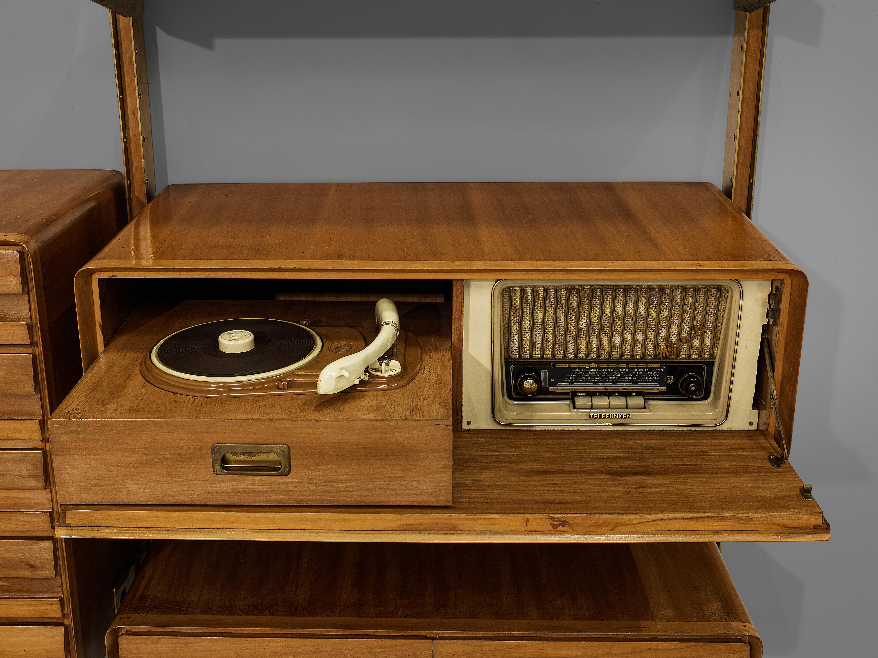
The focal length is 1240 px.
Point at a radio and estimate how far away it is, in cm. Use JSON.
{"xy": [611, 353], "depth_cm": 181.2}
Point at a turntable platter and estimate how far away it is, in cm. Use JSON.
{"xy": [235, 365], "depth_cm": 166.9}
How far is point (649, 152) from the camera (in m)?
2.067
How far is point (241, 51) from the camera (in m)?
2.022
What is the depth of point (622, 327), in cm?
179.9
